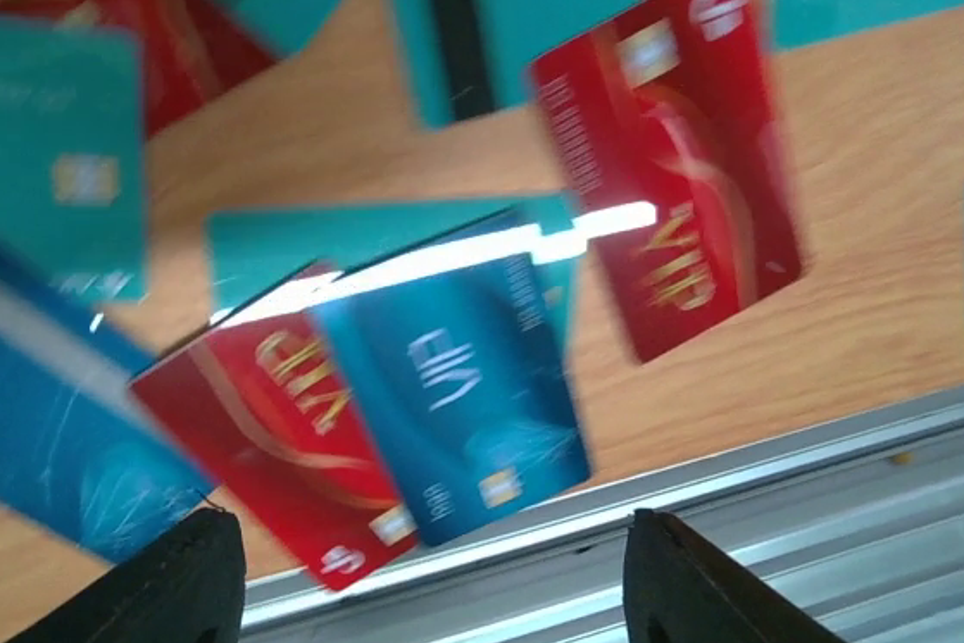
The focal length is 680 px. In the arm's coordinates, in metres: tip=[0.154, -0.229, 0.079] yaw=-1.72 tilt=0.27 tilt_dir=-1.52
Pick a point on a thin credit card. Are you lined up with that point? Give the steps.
Thin credit card: pixel (256, 400)
Going straight down, the gripper lands at: (358, 339)
Error right in the image ≈ -0.025 m
Error up in the image ≈ -0.014 m
Image right, in the arm's axes = (cos(yaw), sin(yaw)) = (cos(-1.72), sin(-1.72)) = (-0.149, -0.989)
Image up, in the arm's axes = (-sin(yaw), cos(yaw)) = (0.989, -0.149)
Move = error right × image right + error up × image up = -0.025 × (-0.149, -0.989) + (-0.014) × (0.989, -0.149) = (-0.010, 0.027) m
Target = tip + move = (0.154, -0.229) + (-0.010, 0.027) = (0.144, -0.202) m
Distance to move = √((-0.010)² + 0.027²) = 0.029 m
Lined up (within 0.02 m)? 0.029 ≥ 0.02, so no
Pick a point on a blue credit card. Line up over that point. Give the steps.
Blue credit card: pixel (447, 355)
Going straight down, the gripper lands at: (358, 339)
Error right in the image ≈ 0.021 m
Error up in the image ≈ -0.006 m
Image right, in the arm's axes = (cos(yaw), sin(yaw)) = (cos(-1.72), sin(-1.72)) = (-0.149, -0.989)
Image up, in the arm's axes = (-sin(yaw), cos(yaw)) = (0.989, -0.149)
Move = error right × image right + error up × image up = 0.021 × (-0.149, -0.989) + (-0.006) × (0.989, -0.149) = (-0.009, -0.020) m
Target = tip + move = (0.154, -0.229) + (-0.009, -0.020) = (0.145, -0.249) m
Distance to move = √((-0.009)² + (-0.020)²) = 0.022 m
Lined up before the move (within 0.02 m)? 0.022 ≥ 0.02, so no
